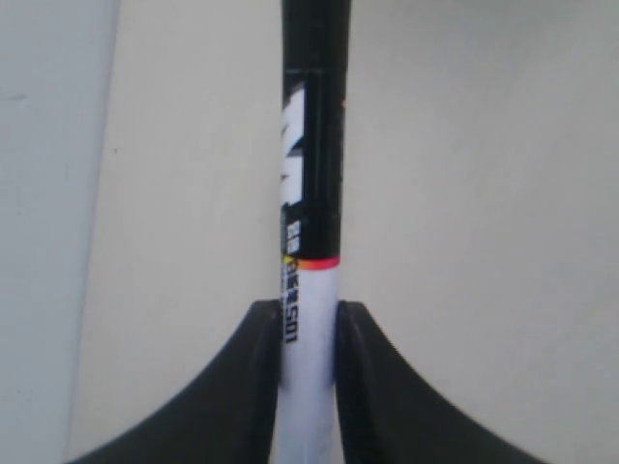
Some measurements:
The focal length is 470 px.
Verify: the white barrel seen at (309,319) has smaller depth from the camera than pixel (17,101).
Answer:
yes
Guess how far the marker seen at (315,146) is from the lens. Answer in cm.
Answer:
9.6
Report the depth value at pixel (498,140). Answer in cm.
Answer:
13.4
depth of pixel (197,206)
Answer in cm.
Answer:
23.3
